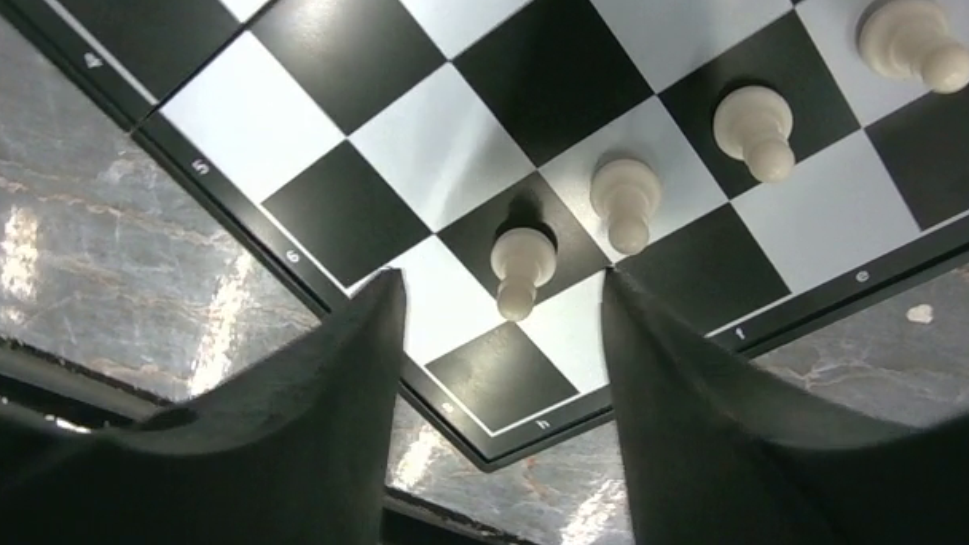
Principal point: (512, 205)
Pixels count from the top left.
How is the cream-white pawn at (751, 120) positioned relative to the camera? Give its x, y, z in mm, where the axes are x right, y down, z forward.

48, -17, 138

